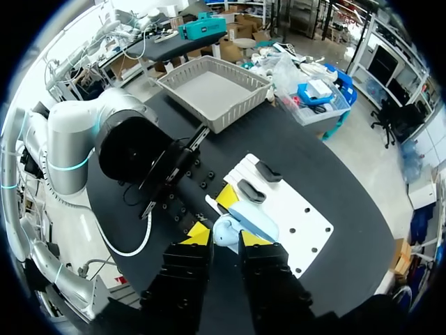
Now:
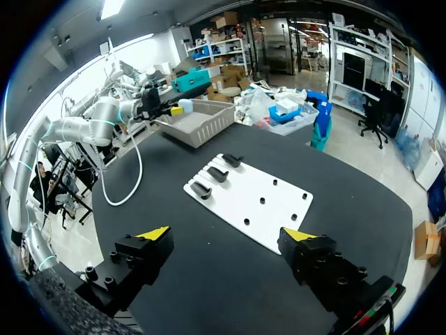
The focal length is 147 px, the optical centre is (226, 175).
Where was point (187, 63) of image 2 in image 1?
[197, 7]
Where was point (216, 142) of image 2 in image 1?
[241, 129]
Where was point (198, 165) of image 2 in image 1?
[222, 163]
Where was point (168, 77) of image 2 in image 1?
[174, 21]
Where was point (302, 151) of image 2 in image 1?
[332, 167]
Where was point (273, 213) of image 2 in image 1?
[299, 243]
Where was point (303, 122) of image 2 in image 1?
[331, 112]
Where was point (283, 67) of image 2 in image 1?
[303, 29]
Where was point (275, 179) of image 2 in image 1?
[308, 207]
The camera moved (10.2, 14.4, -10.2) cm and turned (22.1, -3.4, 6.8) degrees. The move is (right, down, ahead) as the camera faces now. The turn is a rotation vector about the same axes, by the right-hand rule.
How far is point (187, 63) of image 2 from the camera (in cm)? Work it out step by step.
Same point in image 1: (197, 7)
Lens distortion: too large to triangulate
Estimated depth ≈ 292.6 cm
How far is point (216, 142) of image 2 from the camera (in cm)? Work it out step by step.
Same point in image 1: (241, 129)
Lens distortion: small
With the camera's turn undone = (241, 129) rotated by (-22.1, 3.4, -6.8) degrees = (247, 185)
Shift in y = 185 - 142 = 43 px
Pixels from centre = 185 - 175 = 10 px
Depth = (focal length × move down - pixels from centre × move ahead) / shift = (147 × 14.4 - 10 × (-10.2)) / 43 = (2116.8 - (-102)) / 43 = 2218.8 / 43 = 51.6 cm
